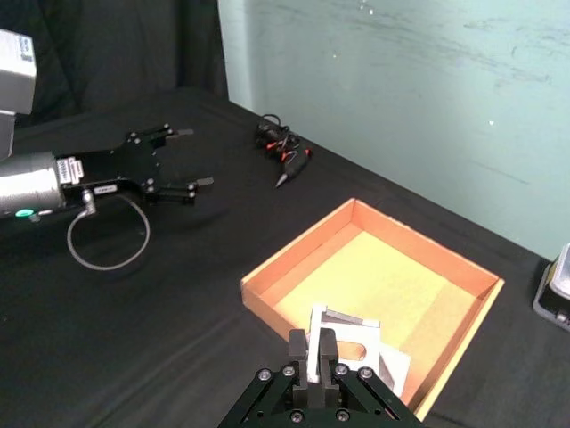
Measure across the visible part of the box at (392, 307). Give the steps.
Real size ≈ 20.0 cm
Edge pixels: (287, 246), (464, 350)
Size in the image = √((464 - 287)² + (350 - 246)²) = 205 px
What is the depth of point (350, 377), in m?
0.13
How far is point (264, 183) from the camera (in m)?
0.56
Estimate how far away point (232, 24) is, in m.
1.06
